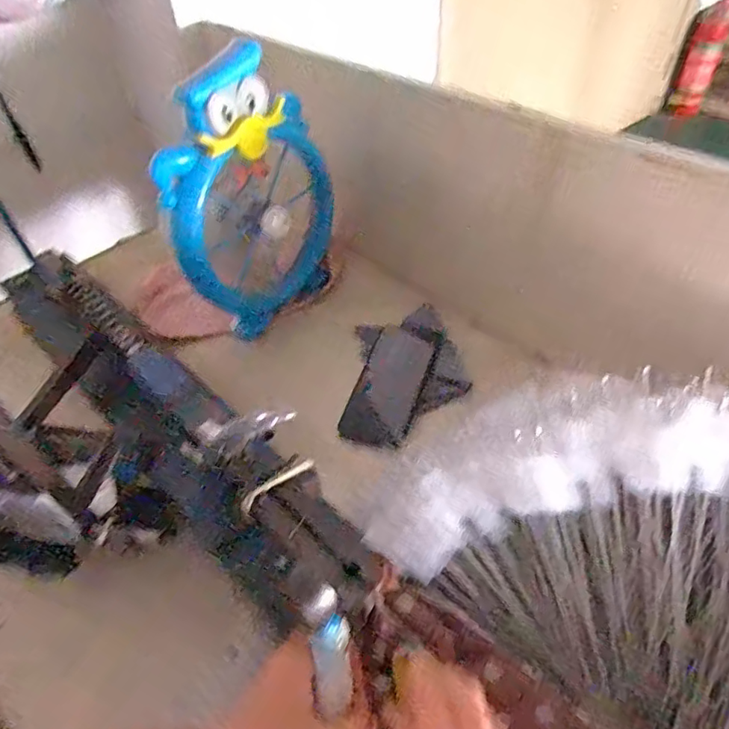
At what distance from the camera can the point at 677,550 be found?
383 millimetres

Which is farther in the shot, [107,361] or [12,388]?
[12,388]

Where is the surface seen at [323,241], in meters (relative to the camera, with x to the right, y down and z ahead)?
(-0.057, -0.168, 0.750)

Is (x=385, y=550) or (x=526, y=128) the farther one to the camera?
(x=526, y=128)

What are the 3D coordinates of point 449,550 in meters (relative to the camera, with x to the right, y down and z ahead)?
(0.064, 0.141, 0.417)

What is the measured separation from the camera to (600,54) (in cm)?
236.0

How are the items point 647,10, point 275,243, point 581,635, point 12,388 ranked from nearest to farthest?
point 581,635
point 275,243
point 12,388
point 647,10

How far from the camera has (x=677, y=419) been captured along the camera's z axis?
0.364 meters

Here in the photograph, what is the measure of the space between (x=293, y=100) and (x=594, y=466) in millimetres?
512

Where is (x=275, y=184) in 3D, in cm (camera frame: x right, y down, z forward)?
(-10.9, -22.0, 67.2)

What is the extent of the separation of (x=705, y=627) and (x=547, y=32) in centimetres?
247.1

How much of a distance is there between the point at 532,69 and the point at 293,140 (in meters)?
2.120

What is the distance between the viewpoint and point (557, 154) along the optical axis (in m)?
0.532

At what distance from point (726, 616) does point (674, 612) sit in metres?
0.031

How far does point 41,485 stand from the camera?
1.384 feet

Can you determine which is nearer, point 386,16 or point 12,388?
point 12,388

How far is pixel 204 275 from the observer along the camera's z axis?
641 mm

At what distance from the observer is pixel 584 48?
232.1 cm

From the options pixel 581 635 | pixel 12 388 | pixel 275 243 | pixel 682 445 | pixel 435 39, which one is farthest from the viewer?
pixel 435 39

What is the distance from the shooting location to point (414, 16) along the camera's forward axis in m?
1.387

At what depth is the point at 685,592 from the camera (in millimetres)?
385

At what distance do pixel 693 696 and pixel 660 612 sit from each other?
6.0 centimetres

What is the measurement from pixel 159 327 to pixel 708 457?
64.3cm
